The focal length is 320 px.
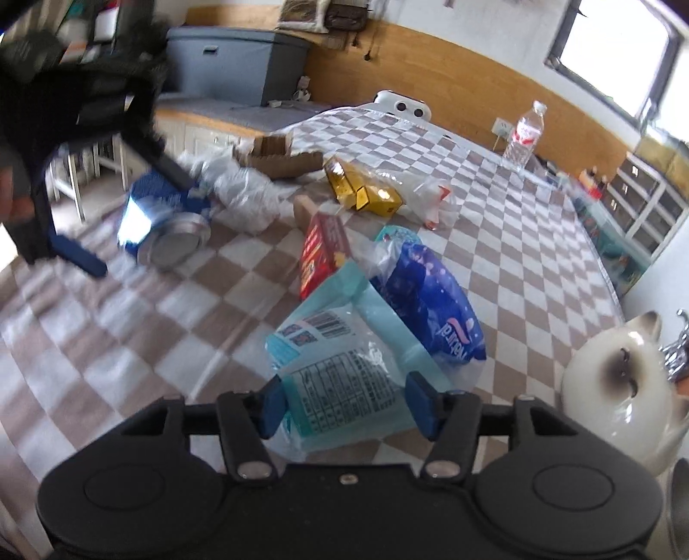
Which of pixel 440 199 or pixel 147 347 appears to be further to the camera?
pixel 440 199

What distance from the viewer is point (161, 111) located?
114.0 centimetres

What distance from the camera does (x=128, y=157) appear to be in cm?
141.9

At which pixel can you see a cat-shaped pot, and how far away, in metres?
[616, 379], 0.195 metres

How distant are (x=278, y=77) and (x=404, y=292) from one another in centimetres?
148.2

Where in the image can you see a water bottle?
(525, 133)

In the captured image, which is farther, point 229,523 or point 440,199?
point 440,199

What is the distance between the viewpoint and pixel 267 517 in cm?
4.3

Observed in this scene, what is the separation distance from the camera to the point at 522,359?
0.277 metres

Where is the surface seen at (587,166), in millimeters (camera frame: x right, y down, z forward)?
(1179, -665, 1176)

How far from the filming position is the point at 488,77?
3.699 ft

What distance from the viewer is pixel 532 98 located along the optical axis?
1105 mm

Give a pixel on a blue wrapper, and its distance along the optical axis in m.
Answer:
(430, 297), 0.231 m

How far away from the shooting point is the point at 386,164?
506mm

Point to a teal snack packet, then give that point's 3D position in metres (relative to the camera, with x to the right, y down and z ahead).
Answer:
(339, 387), at (-0.005, 0.037, 0.130)

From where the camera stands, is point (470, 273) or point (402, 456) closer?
point (402, 456)

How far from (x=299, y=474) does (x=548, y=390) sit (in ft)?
0.954

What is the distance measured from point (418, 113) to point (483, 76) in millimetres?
485

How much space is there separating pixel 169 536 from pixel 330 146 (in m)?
0.557

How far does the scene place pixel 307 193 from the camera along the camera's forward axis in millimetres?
371

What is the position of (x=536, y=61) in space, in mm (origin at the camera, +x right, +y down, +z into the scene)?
(856, -1098, 987)
